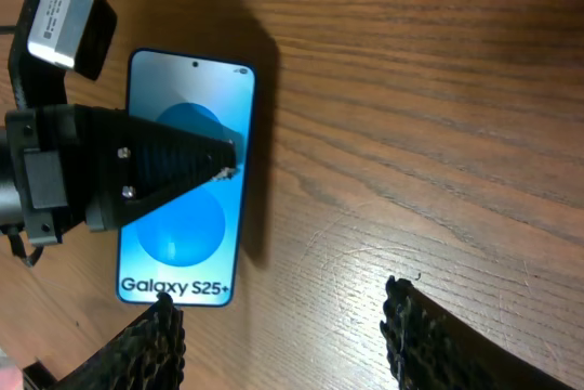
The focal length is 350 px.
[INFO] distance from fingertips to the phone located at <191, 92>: 15.4 centimeters
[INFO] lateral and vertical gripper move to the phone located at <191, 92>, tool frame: left 4.8 centimeters and up 3.9 centimeters
